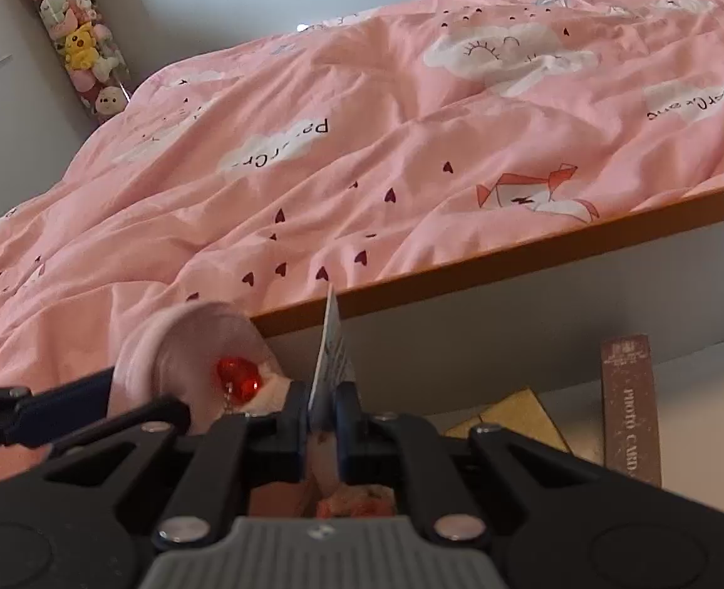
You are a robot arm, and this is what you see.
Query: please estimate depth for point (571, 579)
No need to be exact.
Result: 5 cm from the camera.
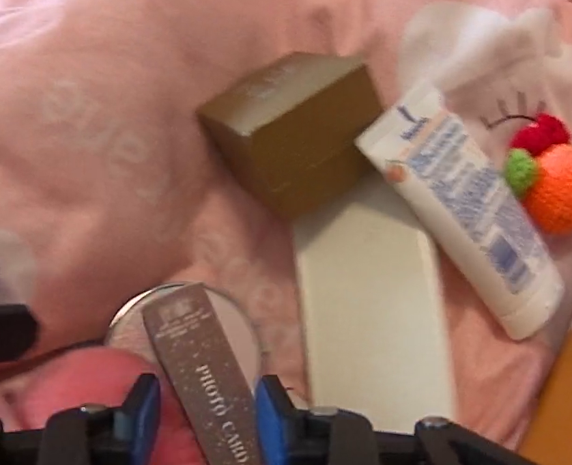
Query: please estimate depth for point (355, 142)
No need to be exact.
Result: 21 cm from the camera.
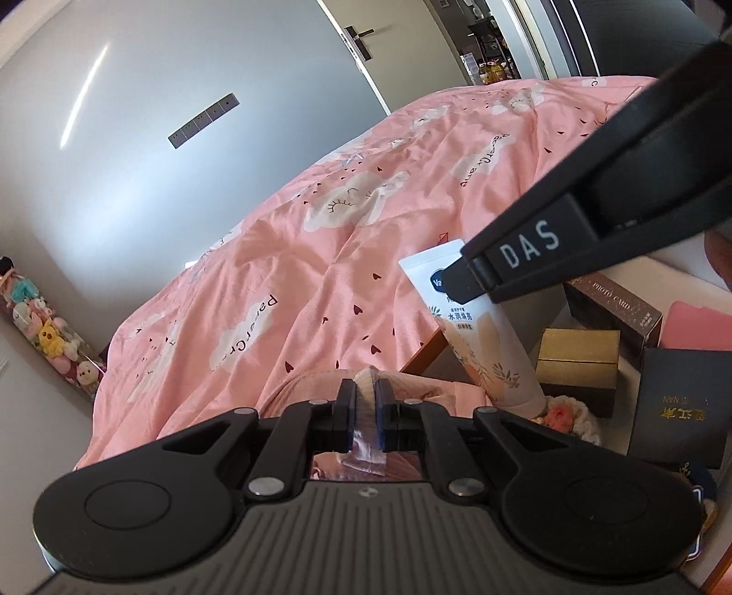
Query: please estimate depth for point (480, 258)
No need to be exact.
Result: 8 cm from the camera.
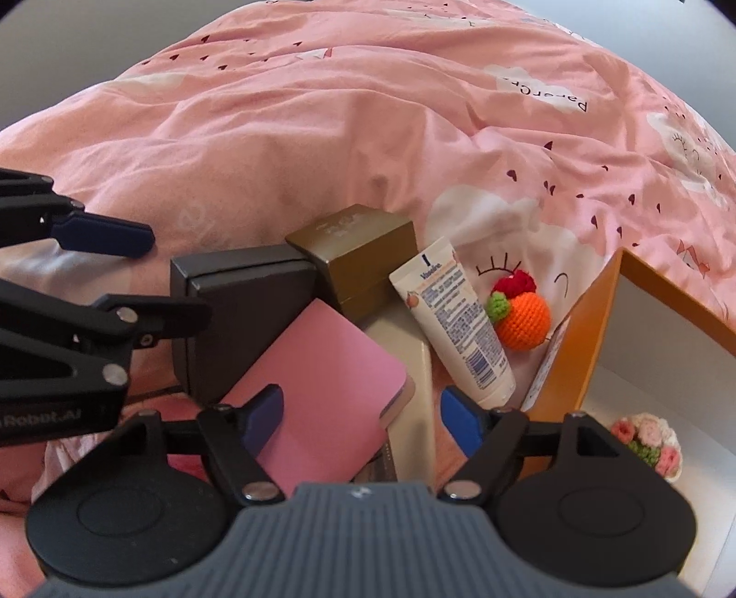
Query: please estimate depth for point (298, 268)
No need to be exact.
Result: 18 cm from the camera.
